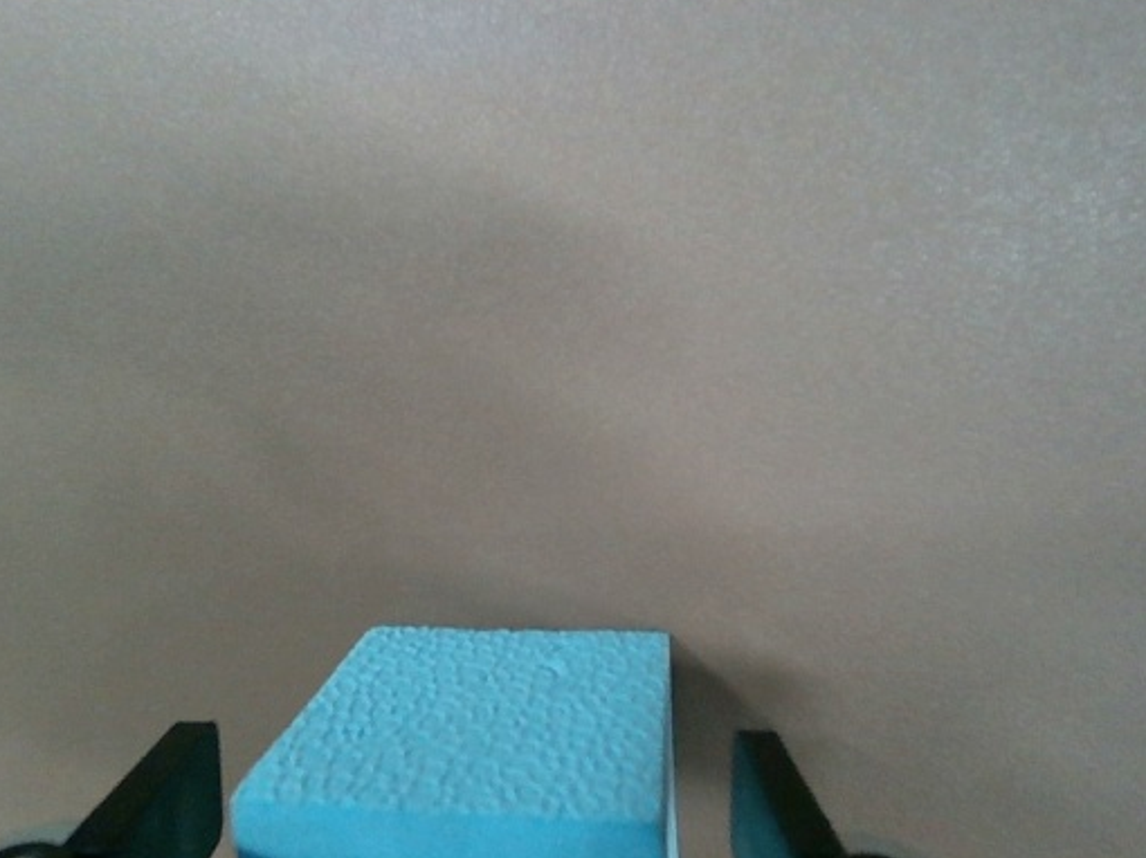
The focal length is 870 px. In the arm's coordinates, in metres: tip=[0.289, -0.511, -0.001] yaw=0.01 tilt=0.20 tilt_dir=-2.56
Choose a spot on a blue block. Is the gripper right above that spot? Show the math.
Blue block: pixel (481, 728)
Spot straight below the gripper: (486, 751)
Error right in the picture ≈ 0.008 m
Error up in the picture ≈ 0.026 m
Picture right, in the arm's axes = (cos(yaw), sin(yaw)) = (cos(0.01), sin(0.01)) = (1.000, 0.010)
Picture up, in the arm's axes = (-sin(yaw), cos(yaw)) = (-0.010, 1.000)
Move = error right × picture right + error up × picture up = 0.008 × (1.000, 0.010) + 0.026 × (-0.010, 1.000) = (0.008, 0.026) m
New position = tip + move = (0.289, -0.511) + (0.008, 0.026) = (0.297, -0.485) m
Length of the move = √(0.008² + 0.026²) = 0.027 m
Lined up (within 0.02 m)? 0.027 ≥ 0.02, so no
